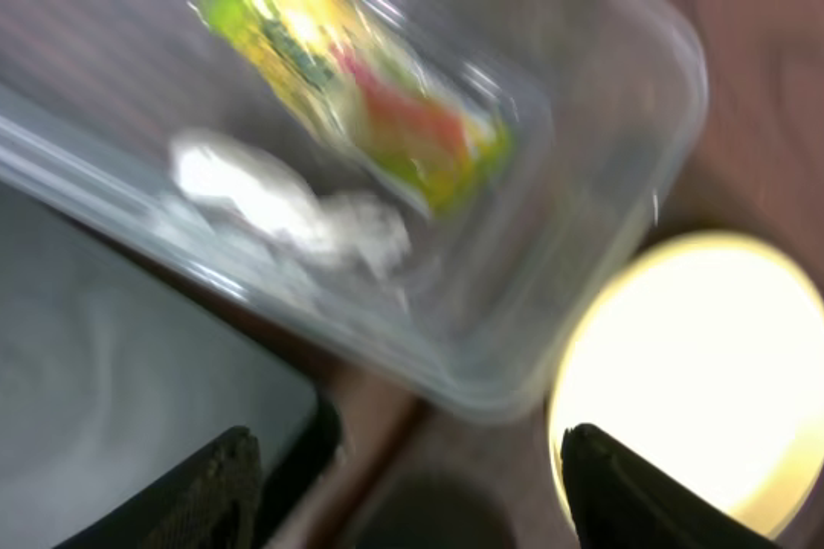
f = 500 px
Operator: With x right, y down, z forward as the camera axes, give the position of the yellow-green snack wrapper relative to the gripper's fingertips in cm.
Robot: (-1.3, -10.9, 12.2)
